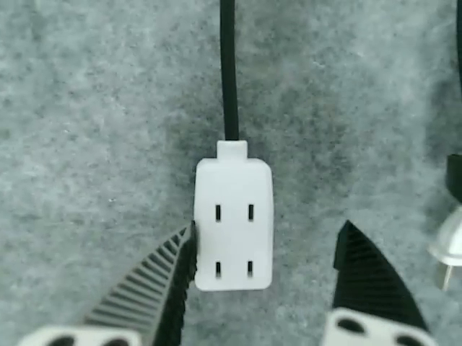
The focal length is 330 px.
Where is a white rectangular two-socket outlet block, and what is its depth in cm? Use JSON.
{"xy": [234, 216], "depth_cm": 12.0}
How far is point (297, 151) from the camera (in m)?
0.141
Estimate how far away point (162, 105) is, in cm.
13.0
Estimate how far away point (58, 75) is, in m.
0.123
